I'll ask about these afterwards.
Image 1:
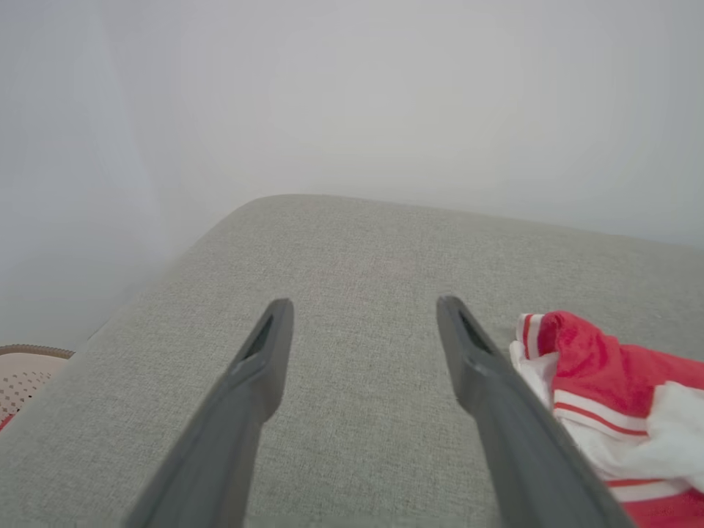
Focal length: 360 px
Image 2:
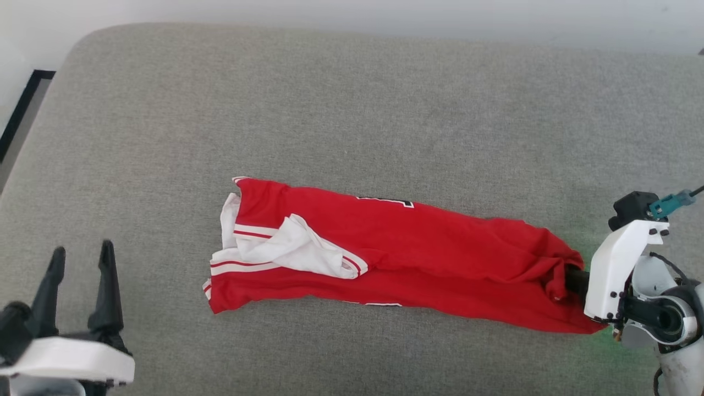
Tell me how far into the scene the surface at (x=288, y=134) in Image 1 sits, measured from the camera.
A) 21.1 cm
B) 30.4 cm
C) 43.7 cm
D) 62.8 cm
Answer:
D
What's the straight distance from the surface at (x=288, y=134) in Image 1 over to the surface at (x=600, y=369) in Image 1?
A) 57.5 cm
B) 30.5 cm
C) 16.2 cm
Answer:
A
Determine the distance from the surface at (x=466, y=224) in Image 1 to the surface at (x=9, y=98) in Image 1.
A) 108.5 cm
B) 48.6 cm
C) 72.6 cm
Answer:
C
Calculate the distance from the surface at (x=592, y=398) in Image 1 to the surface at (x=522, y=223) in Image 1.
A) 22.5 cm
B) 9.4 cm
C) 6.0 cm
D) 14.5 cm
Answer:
A
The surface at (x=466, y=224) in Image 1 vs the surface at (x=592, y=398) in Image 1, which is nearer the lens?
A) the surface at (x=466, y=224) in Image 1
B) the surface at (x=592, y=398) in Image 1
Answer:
B
